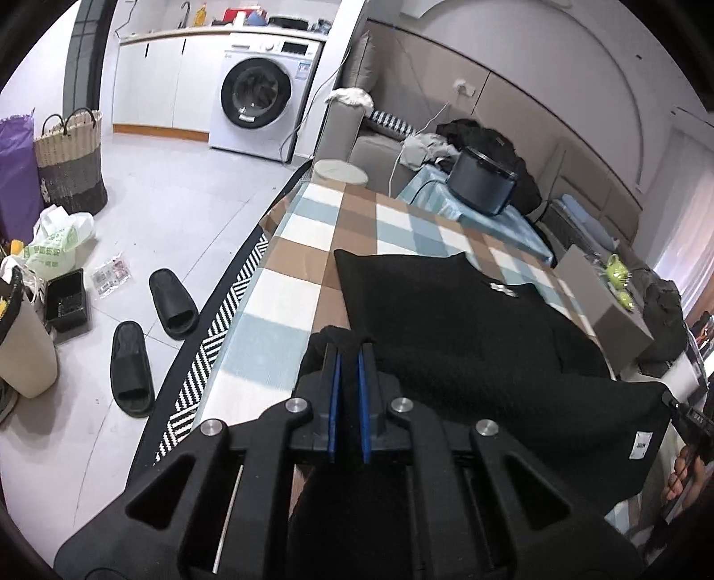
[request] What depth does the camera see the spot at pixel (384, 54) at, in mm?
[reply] 1809mm
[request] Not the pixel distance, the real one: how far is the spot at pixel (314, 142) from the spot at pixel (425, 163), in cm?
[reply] 86.5cm
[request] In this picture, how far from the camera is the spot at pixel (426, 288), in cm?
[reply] 38.9cm
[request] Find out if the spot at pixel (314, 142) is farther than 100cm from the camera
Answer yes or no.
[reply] yes
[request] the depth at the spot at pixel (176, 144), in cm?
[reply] 177.0cm
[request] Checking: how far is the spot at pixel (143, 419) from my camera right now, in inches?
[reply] 20.4in
